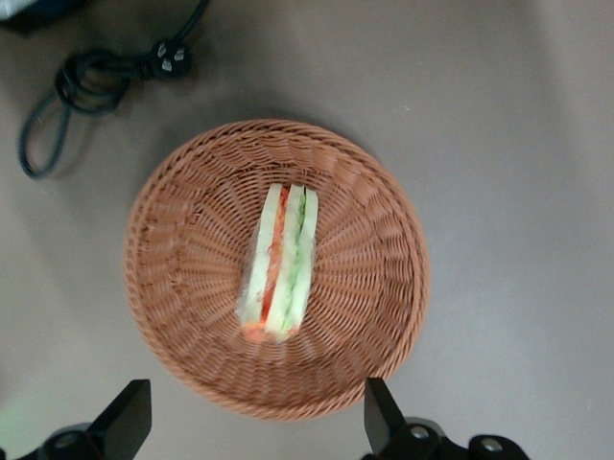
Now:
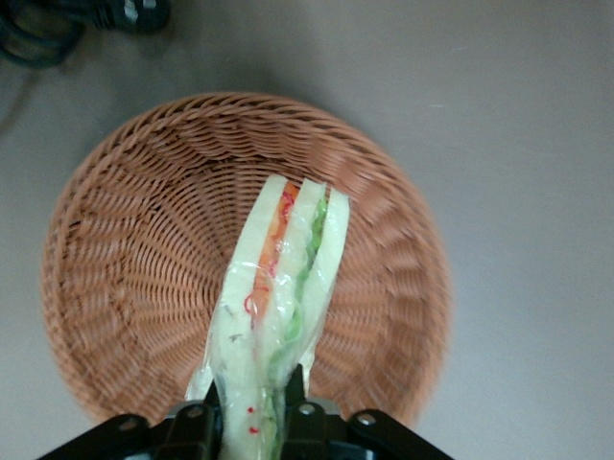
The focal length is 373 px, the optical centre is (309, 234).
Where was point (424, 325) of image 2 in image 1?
[410, 277]
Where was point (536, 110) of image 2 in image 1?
[484, 104]
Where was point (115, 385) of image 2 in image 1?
[185, 347]
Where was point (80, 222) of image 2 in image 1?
[147, 228]
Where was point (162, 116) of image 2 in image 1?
[201, 143]
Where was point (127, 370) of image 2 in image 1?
[191, 335]
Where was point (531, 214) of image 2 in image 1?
[488, 184]
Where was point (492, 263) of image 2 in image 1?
[462, 226]
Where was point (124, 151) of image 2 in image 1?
[175, 172]
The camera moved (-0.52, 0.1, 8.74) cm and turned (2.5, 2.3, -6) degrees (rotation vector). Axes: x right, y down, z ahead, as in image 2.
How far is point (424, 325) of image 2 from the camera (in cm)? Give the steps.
In image 1: (410, 277)
Lens distortion: small
Corrected for the turn = (410, 277) rotated by (-2.5, -2.3, 6) degrees = (389, 303)
Shift in x = 389 - 424 = -35 px
Pixels from centre = 389 - 309 = 80 px
Depth = (focal length * move right - pixels from centre * move ahead) / shift = (373 * (-0.52) - 80 * 8.74) / (-35) = (-193.96 - 699.2) / (-35) = -893.16 / (-35) = 25.5 cm
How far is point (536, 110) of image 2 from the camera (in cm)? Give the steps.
In image 1: (484, 104)
Lens distortion: small
Corrected for the turn = (484, 104) rotated by (-2.5, -2.3, 6) degrees = (475, 142)
Shift in x = 475 - 536 = -61 px
Pixels from centre = 475 - 309 = 166 px
Depth = (focal length * move right - pixels from centre * move ahead) / shift = (373 * (-0.52) - 166 * 8.74) / (-61) = (-193.96 - 1450.84) / (-61) = -1644.8 / (-61) = 27.0 cm
